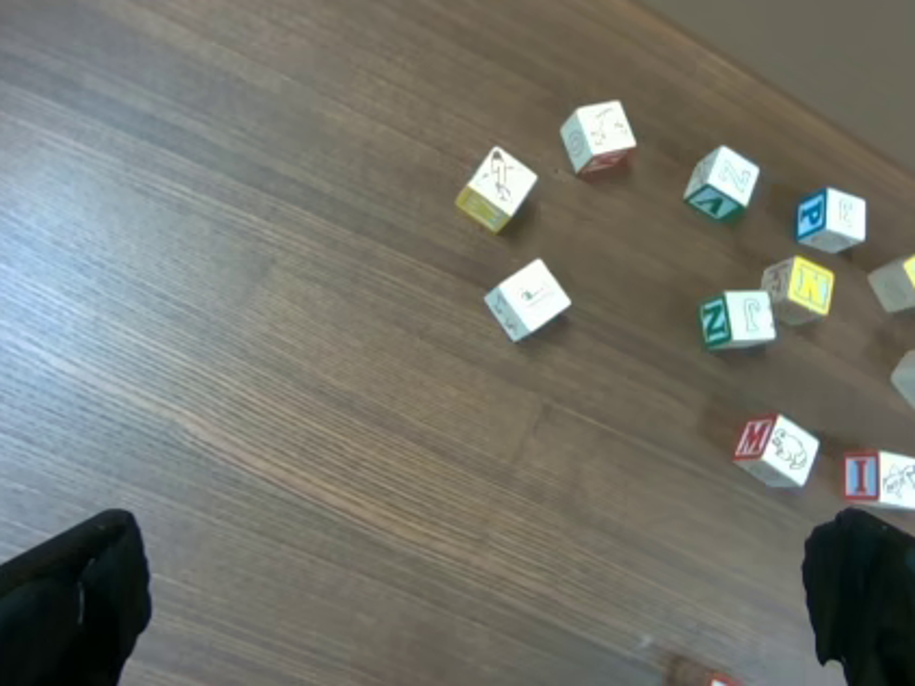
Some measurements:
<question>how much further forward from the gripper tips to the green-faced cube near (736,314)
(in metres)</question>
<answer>Along the gripper's pointing direction, the green-faced cube near (736,314) lies ahead of the fingertips by 0.288 metres.</answer>
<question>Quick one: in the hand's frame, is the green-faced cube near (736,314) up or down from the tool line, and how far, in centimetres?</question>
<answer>The up/down move of the end effector in its own frame that lines it up with the green-faced cube near (736,314) is 11.4 centimetres down.</answer>
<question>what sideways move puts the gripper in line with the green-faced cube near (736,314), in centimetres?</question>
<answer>Compared with the fingertips, the green-faced cube near (736,314) sits off to the side by 14.2 centimetres to the right.</answer>
